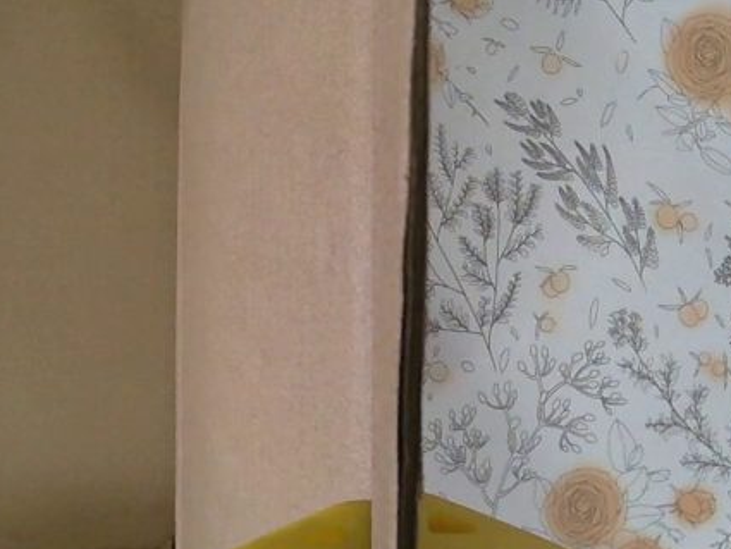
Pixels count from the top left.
depth of the point at (671, 394) (cm): 31.6
real distance the point at (594, 155) to the point at (561, 532) (cm): 17.6
camera-to-point at (475, 43) distance (cm): 29.9
depth reading for the point at (135, 269) (cm): 28.2
